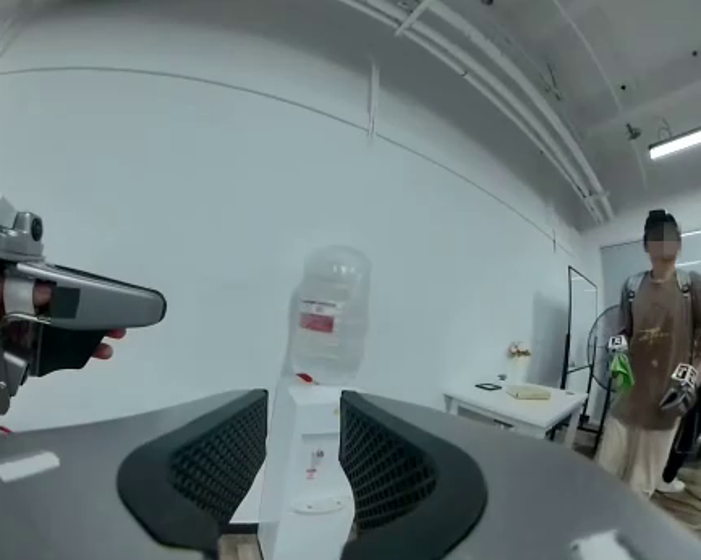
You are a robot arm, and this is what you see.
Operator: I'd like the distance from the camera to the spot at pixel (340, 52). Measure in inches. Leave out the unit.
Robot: 47.5
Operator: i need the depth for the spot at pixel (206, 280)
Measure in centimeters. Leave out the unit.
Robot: 78.6
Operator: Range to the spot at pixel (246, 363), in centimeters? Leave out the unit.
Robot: 83.6
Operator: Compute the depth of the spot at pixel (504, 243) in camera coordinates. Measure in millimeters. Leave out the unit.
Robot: 1776
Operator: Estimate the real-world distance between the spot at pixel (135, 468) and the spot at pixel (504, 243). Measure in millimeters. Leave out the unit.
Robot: 2155
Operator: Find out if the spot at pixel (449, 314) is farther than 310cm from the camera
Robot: No
